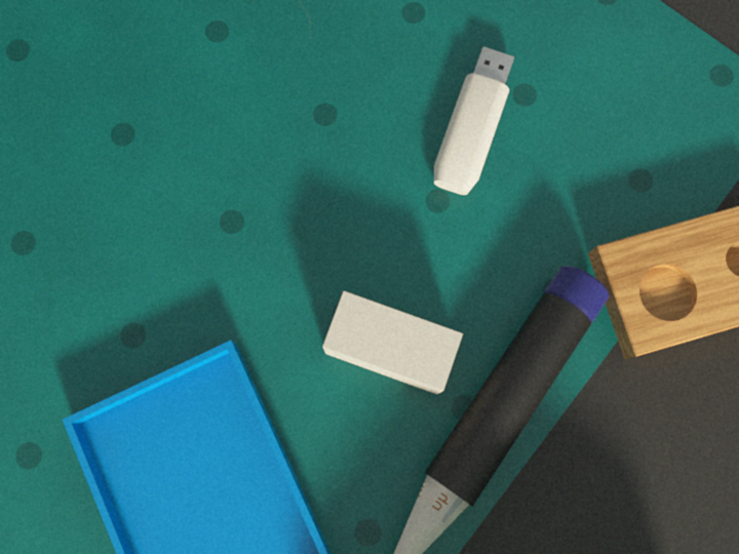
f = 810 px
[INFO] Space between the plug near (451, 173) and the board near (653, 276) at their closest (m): 0.046
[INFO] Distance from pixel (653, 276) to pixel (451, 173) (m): 0.077
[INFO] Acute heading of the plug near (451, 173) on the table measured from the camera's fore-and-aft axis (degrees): 17
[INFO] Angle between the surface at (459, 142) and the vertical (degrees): 89
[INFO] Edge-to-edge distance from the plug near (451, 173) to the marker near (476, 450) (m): 0.041
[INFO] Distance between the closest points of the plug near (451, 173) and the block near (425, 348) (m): 0.050
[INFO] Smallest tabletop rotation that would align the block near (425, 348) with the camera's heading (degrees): 72
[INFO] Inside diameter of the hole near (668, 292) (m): 0.019
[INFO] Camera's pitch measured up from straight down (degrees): 11
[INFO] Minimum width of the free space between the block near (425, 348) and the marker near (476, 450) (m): 0.010
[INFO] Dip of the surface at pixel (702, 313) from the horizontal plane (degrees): 0
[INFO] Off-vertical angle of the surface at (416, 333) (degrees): 90
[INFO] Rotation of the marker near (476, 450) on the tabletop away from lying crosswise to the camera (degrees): 55
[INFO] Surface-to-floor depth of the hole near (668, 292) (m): 0.005
